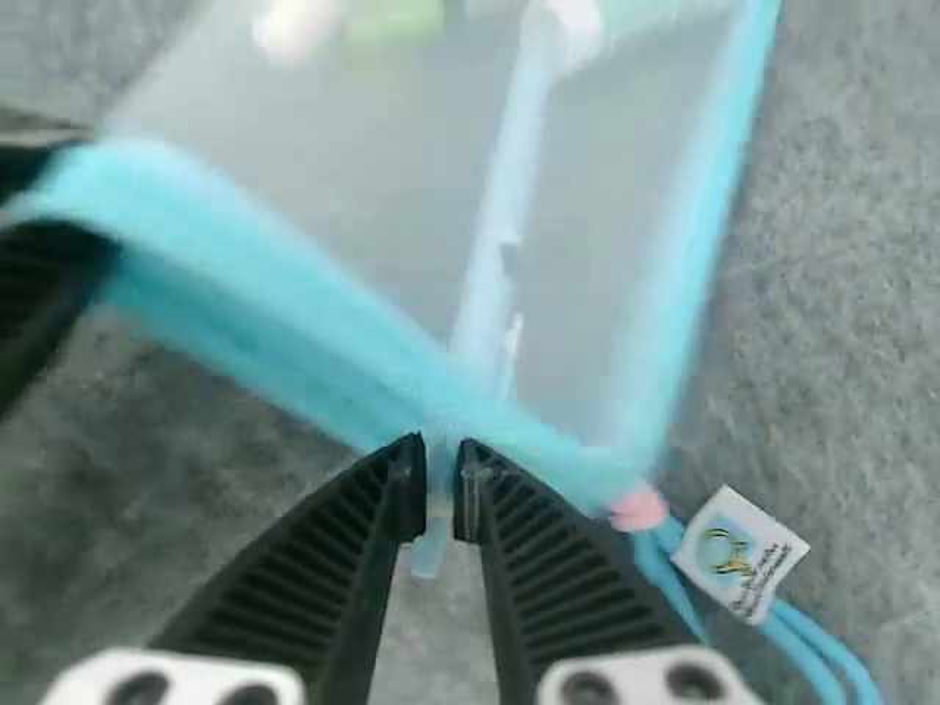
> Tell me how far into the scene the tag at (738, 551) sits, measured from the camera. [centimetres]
I'd say 19.7 cm.
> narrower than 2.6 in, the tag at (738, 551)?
yes
